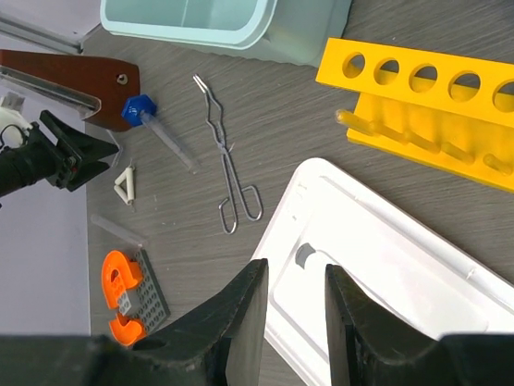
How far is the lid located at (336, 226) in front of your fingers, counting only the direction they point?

19.6 cm.

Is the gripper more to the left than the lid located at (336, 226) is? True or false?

True.

